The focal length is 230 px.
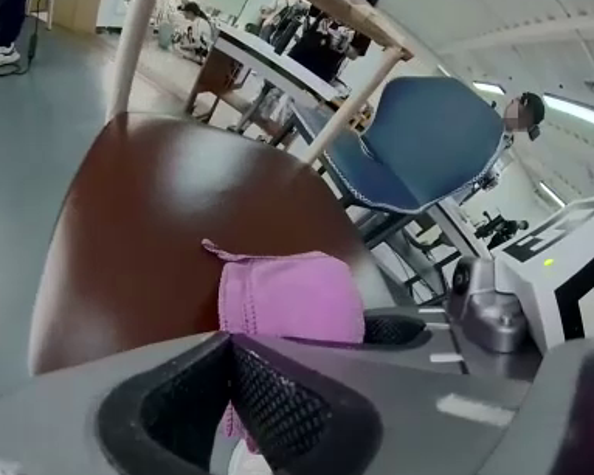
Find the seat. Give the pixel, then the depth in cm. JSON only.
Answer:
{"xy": [162, 218], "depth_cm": 17.6}

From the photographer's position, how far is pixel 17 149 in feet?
1.15

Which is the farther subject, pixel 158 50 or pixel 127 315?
pixel 158 50

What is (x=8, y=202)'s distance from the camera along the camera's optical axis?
0.29m

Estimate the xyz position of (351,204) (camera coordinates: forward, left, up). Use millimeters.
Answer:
(532, -121, 72)

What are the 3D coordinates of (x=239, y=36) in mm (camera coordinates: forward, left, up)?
(800, 193, 874)

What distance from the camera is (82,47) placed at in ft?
2.62

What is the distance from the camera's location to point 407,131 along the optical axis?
75.0cm

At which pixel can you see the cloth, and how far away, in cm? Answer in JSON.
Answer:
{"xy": [292, 295], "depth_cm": 14.3}

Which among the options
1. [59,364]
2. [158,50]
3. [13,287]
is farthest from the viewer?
[158,50]

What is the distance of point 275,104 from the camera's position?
1195 mm

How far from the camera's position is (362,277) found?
0.33 m

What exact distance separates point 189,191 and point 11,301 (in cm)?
48.8

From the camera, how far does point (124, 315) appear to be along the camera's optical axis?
12.1 centimetres

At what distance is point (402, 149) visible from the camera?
0.77 m

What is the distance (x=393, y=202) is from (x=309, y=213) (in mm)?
360

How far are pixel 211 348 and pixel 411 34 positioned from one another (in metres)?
0.47

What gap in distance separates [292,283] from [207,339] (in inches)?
2.59

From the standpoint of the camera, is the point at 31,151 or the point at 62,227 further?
the point at 31,151
